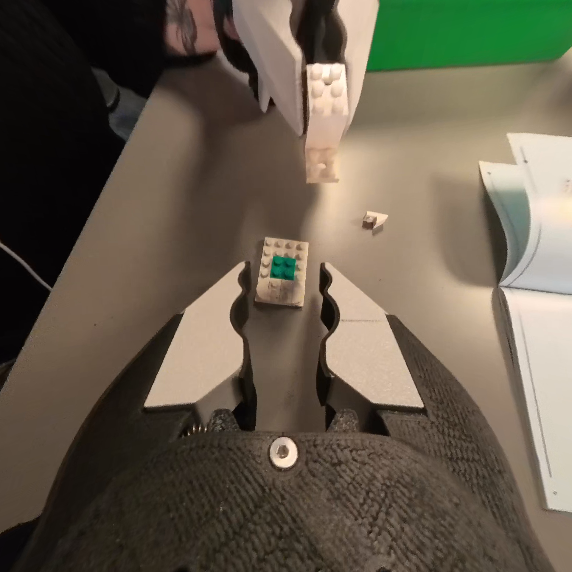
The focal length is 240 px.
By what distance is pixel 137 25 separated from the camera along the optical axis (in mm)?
222

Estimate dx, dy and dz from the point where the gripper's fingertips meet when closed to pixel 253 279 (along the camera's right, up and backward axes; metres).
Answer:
(-0.022, -0.009, -0.014)

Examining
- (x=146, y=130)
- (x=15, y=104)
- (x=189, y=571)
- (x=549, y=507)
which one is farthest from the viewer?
(x=146, y=130)

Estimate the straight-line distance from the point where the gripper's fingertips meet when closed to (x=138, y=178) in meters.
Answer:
0.142

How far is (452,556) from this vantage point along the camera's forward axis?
38 mm

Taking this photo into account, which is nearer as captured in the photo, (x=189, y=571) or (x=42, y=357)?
(x=189, y=571)

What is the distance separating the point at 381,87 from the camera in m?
0.245

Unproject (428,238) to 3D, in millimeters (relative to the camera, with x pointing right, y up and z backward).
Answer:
(110, 37, -185)

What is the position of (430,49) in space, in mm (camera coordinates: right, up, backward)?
(143, 235, -238)

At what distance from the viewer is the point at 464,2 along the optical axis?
0.206 m

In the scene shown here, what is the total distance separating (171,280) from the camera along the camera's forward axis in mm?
163

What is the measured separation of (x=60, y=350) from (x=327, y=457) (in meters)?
0.172

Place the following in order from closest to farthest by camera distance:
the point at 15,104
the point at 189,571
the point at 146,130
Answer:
the point at 189,571
the point at 15,104
the point at 146,130

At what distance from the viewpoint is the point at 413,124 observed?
22.8 centimetres

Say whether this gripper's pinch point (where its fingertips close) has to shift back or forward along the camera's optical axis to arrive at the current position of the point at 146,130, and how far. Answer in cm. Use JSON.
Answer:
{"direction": "forward", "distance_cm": 5.5}

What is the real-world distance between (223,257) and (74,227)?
15.0 cm

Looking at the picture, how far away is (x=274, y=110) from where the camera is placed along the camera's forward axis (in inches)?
8.86

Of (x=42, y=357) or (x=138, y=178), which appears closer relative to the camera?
(x=42, y=357)

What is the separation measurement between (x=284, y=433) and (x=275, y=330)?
0.334 ft

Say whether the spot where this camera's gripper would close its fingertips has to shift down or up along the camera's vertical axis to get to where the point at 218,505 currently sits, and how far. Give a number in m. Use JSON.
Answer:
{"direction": "down", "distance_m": 0.053}

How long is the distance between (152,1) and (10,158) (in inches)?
7.26

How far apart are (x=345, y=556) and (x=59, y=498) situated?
0.054 m

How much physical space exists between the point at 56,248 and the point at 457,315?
0.316 m

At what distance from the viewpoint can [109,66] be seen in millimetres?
256

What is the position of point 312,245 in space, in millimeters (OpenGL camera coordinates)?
(20, 30, -178)

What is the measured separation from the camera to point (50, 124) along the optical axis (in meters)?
0.181

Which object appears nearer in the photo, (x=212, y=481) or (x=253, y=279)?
(x=212, y=481)
